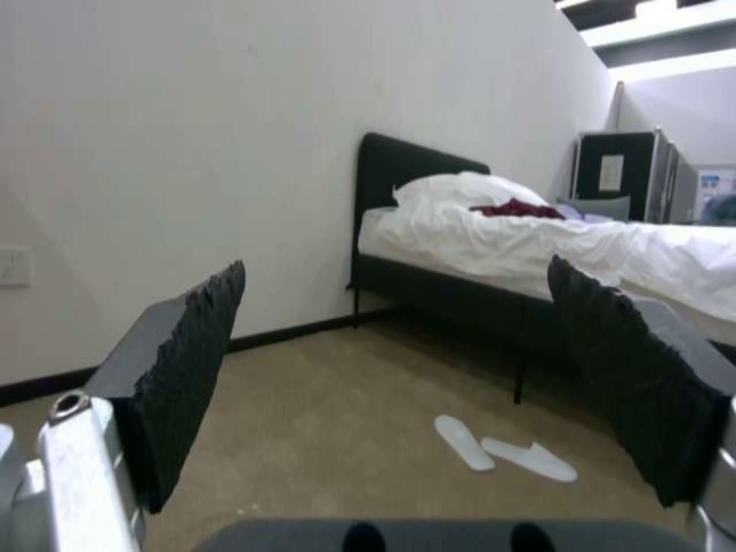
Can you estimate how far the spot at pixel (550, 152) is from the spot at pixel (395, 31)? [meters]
The Euclidean distance from the spot at pixel (395, 31) to the spot at pixel (550, 152) measures 2.37 m.
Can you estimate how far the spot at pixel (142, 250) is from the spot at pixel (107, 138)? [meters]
The Euclidean distance from the spot at pixel (107, 138) to the spot at pixel (142, 250) measures 0.31 m.
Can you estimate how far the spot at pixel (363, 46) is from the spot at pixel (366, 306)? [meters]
The Euclidean distance from the spot at pixel (366, 306) to the spot at pixel (363, 46) measures 1.07 m.
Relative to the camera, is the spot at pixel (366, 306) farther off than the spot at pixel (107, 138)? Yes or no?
yes
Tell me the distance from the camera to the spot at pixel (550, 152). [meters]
The range from the camera to the spot at pixel (550, 152) is 3.79 m.
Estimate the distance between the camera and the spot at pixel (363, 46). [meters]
In this image, the depth of the spot at pixel (363, 46) is roughly 1.97 m.
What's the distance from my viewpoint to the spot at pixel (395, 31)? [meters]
Relative to the camera, the spot at pixel (395, 31) sits at a depth of 2.11 m.
